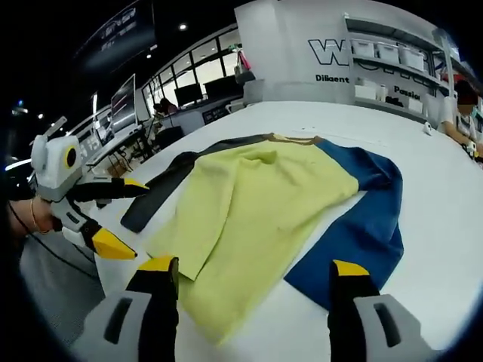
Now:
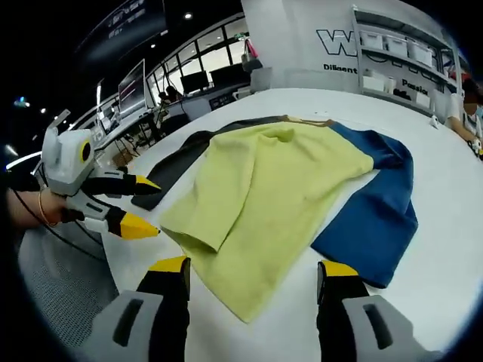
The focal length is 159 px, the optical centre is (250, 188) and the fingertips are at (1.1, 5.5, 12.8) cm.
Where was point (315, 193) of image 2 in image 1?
[293, 221]
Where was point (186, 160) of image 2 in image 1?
[173, 181]
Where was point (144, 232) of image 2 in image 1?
[121, 254]
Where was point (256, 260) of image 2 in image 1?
[230, 290]
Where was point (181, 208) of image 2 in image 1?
[163, 234]
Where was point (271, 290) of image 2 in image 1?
[242, 320]
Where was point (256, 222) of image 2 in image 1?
[232, 251]
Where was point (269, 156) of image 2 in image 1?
[251, 180]
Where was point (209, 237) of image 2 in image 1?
[187, 265]
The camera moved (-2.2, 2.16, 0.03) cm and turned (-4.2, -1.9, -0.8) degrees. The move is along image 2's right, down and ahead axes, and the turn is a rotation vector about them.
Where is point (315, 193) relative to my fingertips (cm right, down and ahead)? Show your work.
In image 1: (293, 221)
Lens distortion: too large to triangulate
Estimated depth ≈ 17.9 cm
Right of the camera ≈ 7.6 cm
Down from the camera ≈ 0.5 cm
From the fingertips = (right, down, depth) - fingertips = (7.6, 0.5, 17.9) - (1.1, 5.5, 12.8) = (6.5, -5.0, 5.1) cm
Would closing now pinch that exact spot? no
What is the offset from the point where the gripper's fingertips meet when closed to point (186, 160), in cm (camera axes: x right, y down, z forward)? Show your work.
In image 1: (173, 181)
Lens distortion: small
Corrected for the turn = (173, 181) rotated by (4.2, 1.9, 0.8) degrees = (179, 168)
Shift in y = 168 - 160 = 8 px, too small to triangulate
Estimated depth ≈ 31.9 cm
Right of the camera ≈ -13.8 cm
Down from the camera ≈ -6.2 cm
From the fingertips = (right, down, depth) - fingertips = (-13.8, -6.2, 31.9) - (1.1, 5.5, 12.8) = (-14.9, -11.7, 19.1) cm
Would closing now pinch that exact spot? no
